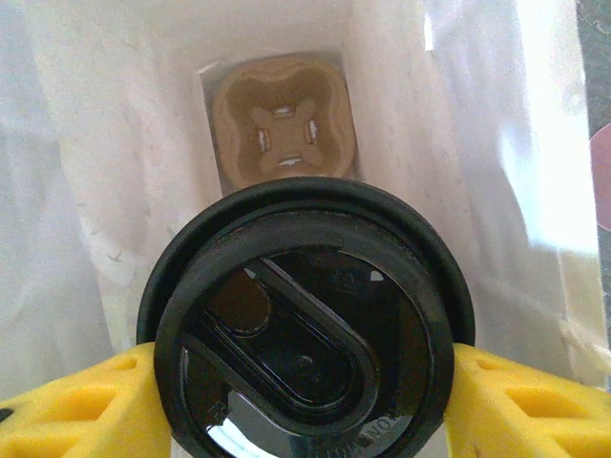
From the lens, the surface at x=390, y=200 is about 0.089 meters away.
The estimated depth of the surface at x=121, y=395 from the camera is 0.068 meters.
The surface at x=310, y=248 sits 0.080 meters from the camera.
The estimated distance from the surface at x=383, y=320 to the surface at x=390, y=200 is 0.028 meters.
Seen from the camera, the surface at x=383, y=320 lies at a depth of 0.084 meters.
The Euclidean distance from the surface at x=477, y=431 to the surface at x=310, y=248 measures 0.051 meters.
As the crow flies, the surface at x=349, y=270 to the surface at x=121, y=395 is 0.051 meters.
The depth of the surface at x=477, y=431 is 0.075 meters.
